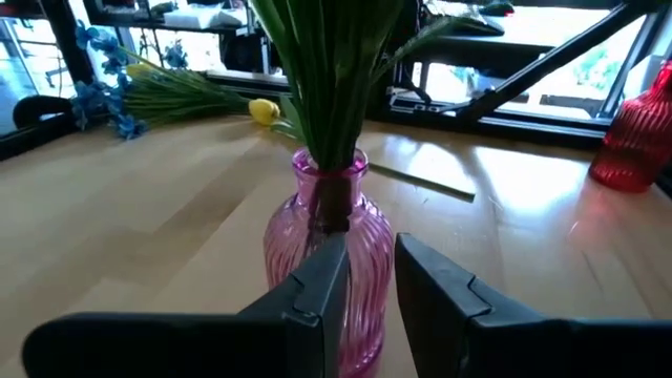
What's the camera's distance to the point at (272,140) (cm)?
about 44.5cm

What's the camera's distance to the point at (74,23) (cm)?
about 44.8cm

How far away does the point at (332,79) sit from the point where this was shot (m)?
about 0.112m

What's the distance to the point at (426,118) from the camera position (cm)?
about 48.8cm

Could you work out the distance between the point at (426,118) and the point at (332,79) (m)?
about 0.404m

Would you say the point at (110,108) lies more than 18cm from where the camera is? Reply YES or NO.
YES

